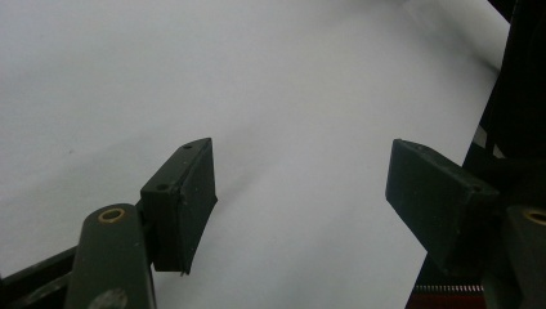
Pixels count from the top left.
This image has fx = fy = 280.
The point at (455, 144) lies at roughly 0.262 metres from the camera.
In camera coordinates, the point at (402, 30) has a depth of 0.302 metres.
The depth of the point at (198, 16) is 0.192 metres.
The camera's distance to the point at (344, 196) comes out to 0.184 metres.
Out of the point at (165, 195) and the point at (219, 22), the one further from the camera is the point at (219, 22).
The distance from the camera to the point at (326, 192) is 0.179 metres.
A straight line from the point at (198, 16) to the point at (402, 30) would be 0.225 metres long.
